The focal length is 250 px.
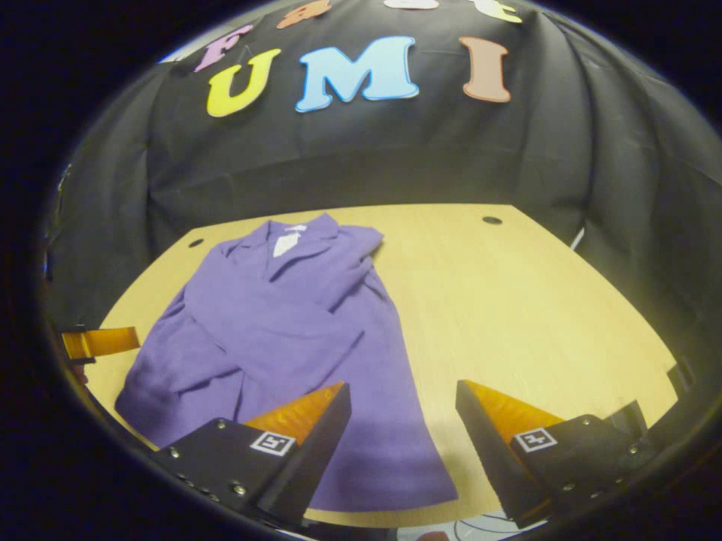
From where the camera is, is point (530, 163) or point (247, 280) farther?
point (530, 163)

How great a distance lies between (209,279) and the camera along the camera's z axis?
0.388m

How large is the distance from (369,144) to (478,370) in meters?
0.638

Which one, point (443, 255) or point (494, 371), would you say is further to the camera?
point (443, 255)

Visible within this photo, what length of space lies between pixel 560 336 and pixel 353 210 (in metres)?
0.602

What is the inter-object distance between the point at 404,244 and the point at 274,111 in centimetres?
62.0

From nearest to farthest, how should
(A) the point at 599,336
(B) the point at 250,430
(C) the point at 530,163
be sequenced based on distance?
(B) the point at 250,430 → (A) the point at 599,336 → (C) the point at 530,163

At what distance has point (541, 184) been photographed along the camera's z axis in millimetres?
530

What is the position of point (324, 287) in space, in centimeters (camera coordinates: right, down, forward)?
(-5.0, 2.6, 32.7)

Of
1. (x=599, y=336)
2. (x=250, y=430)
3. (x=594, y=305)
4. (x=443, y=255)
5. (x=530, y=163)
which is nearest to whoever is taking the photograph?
(x=250, y=430)

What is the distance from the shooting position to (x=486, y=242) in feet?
1.419

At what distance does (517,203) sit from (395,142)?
1.389 feet

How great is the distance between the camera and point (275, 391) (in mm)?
199

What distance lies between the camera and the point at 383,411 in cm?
18.2

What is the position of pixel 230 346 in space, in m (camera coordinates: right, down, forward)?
(-0.159, 0.098, 0.244)

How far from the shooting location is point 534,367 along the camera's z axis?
18.9 centimetres

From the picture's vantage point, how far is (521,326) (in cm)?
24.2

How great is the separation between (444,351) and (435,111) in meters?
0.651

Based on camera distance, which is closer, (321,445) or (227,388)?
(321,445)

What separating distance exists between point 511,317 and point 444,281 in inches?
4.63

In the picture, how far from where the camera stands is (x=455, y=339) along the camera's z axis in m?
0.247

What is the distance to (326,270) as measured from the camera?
370 millimetres

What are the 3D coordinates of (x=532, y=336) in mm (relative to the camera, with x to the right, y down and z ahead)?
(201, 90, 225)
